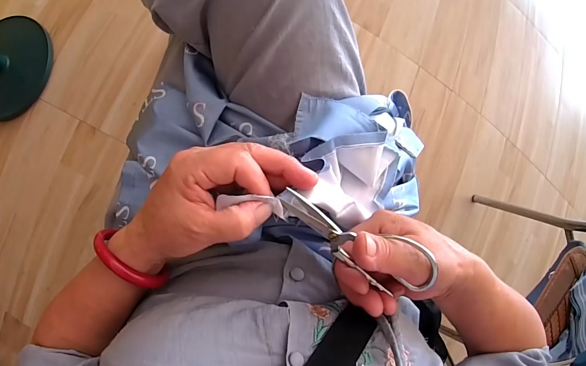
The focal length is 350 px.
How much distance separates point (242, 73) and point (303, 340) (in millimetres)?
232

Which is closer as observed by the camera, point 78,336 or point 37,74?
point 78,336

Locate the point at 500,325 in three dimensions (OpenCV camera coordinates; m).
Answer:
(0.201, 0.132, 0.271)

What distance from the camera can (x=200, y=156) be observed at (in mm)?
221

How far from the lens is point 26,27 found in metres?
0.665

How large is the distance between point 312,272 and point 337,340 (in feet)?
0.234

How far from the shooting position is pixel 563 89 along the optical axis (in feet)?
3.954

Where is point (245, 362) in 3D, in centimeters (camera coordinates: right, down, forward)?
(-2.8, 12.0, 21.2)

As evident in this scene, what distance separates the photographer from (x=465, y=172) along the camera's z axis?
1042mm

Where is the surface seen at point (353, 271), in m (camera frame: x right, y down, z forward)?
(0.043, 0.061, 0.238)

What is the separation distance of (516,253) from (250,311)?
127.3 centimetres

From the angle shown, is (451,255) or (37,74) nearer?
(451,255)

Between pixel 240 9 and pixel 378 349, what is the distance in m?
0.289

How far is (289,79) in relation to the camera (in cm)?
30.0

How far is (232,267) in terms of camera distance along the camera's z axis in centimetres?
30.0

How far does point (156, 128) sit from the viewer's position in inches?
13.69

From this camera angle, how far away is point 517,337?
27.5cm

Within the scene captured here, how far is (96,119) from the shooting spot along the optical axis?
76.9 centimetres

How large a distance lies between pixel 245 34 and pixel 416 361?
0.987 ft

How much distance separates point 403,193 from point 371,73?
67.7 cm
